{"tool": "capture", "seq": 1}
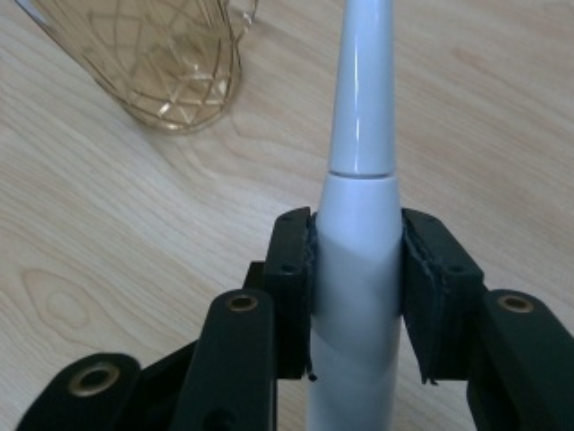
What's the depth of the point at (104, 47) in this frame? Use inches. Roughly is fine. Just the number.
6

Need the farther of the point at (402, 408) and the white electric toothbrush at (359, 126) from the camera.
point at (402, 408)

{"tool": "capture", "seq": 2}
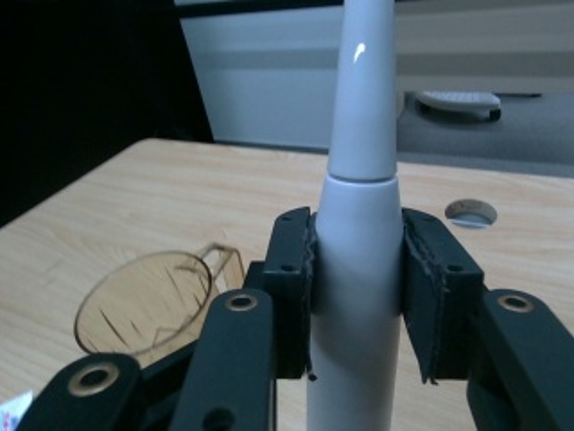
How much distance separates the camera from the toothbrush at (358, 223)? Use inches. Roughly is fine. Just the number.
3

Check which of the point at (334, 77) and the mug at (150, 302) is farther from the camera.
point at (334, 77)

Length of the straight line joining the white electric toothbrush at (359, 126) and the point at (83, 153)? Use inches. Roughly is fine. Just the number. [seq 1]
7

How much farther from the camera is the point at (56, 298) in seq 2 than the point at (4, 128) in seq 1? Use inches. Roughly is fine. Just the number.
6

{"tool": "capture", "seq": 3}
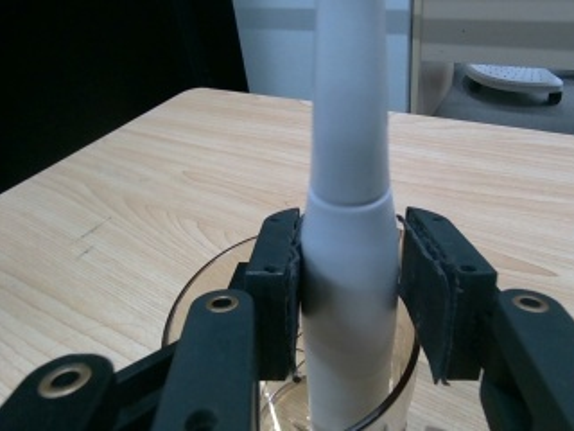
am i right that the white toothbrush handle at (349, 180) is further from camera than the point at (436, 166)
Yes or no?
no

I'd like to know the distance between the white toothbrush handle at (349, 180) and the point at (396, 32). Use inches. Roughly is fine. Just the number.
53

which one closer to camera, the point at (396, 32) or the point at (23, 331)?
point at (23, 331)

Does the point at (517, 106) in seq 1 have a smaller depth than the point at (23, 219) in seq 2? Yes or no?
yes

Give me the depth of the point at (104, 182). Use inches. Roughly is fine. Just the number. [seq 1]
8

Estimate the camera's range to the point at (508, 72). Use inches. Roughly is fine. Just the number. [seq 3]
60

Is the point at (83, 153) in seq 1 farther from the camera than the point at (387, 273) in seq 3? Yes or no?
yes

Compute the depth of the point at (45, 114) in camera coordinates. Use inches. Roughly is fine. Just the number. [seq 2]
51

